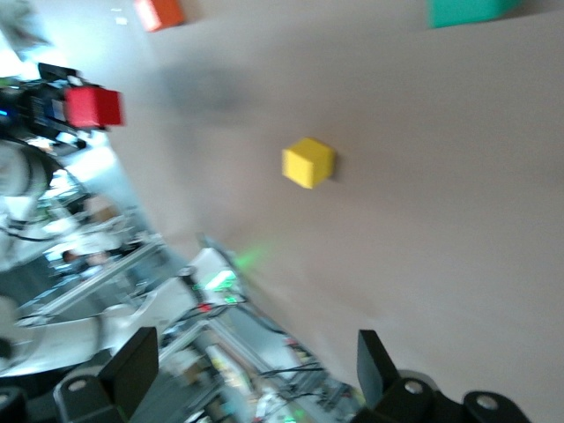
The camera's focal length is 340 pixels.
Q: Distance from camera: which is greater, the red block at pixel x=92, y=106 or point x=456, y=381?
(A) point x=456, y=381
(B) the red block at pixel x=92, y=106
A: A
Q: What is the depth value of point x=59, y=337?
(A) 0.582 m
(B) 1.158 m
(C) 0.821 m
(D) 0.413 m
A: C
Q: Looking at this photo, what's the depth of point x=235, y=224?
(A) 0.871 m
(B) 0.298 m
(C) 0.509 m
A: A
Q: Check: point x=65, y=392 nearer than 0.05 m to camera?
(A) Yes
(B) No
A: B
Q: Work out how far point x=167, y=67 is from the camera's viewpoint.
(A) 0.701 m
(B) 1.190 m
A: A
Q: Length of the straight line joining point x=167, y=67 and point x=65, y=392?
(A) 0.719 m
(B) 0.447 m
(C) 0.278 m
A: A
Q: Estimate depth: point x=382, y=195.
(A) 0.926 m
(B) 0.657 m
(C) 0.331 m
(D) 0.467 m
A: D
